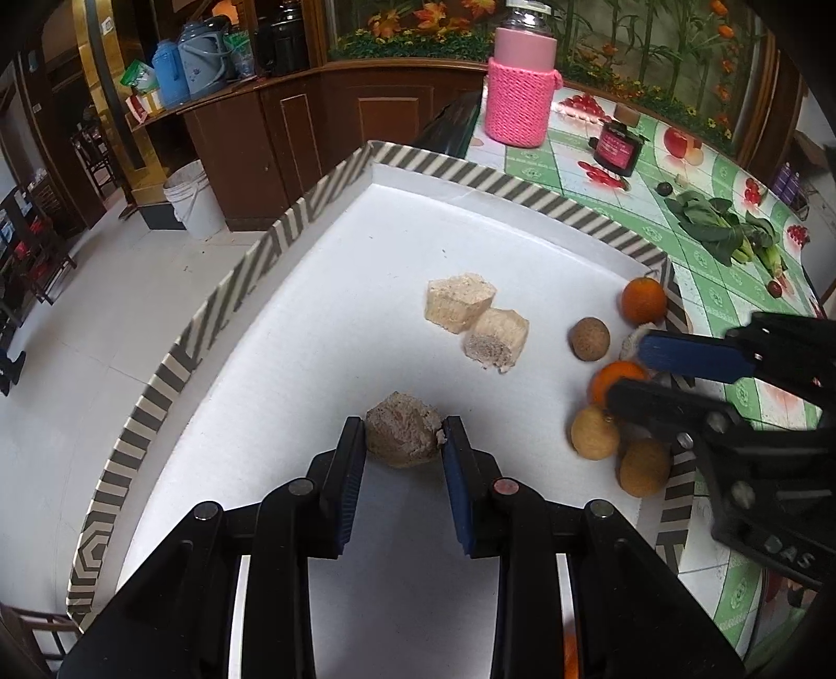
### Pulled directly away from the camera, would the beige chunk located at (457, 300) lead the way ahead of the pink knitted jar?
No

### Suppose a calibration error shifted a marker from the small orange located at (642, 298) to the beige chunk located at (457, 300). In which direction is the shift, left or right?
Left

### If every pixel's x is replaced by image width minus x, does the small orange located at (642, 298) then sit to the right or left of the beige chunk located at (457, 300)?
Left

### Sliding a ruler held flat across the picture from its bottom edge upward, which of the pale chunk located at (402, 428) or the pink knitted jar does the ruler reach first?
The pale chunk

### Which of the pink knitted jar or the pale chunk located at (402, 428) could a straight wire from the camera reach using the shorter length?
The pale chunk

